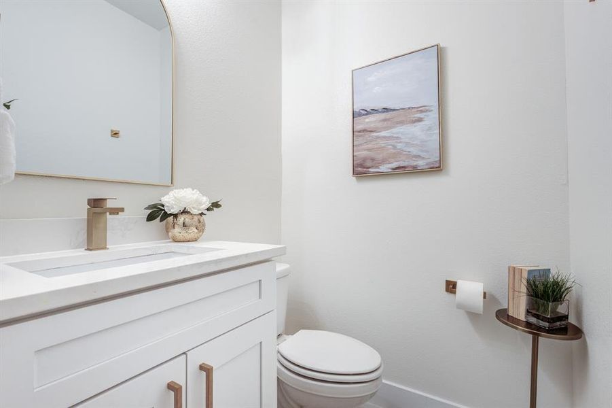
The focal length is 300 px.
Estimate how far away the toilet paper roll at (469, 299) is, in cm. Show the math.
Edges: (470, 280), (470, 312)
Actual size ≈ 13.1 cm
Apparent size = 312 − 280 = 32 px
Depth = focal length × actual size ÷ apparent size = 300 × 13.1 ÷ 32 = 122.8 cm
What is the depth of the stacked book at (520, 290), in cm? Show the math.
Edges: (524, 265), (524, 321)
Actual size ≈ 20.9 cm
Apparent size = 321 − 265 = 56 px
Depth = focal length × actual size ÷ apparent size = 300 × 20.9 ÷ 56 = 112.0 cm
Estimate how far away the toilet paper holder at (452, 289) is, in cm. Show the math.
Edges: (444, 285), (486, 292)
Actual size ≈ 19.4 cm
Apparent size = √((486 − 444)² + (292 − 285)²) = 43 px
Depth = focal length × actual size ÷ apparent size = 300 × 19.4 ÷ 43 = 135.3 cm
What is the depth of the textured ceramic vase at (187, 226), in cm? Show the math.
Edges: (165, 227), (205, 227)
Actual size ≈ 15.6 cm
Apparent size = 205 − 165 = 40 px
Depth = focal length × actual size ÷ apparent size = 300 × 15.6 ÷ 40 = 117.0 cm
